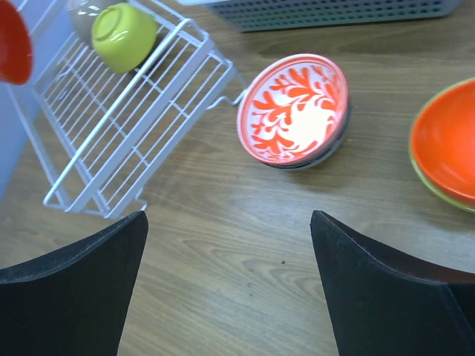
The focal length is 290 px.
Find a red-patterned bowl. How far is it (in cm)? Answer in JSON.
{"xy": [295, 118], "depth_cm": 32.2}
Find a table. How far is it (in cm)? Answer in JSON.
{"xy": [245, 296], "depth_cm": 32.6}
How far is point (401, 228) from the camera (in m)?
0.27
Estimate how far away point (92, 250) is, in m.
0.10
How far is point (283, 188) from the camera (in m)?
0.34
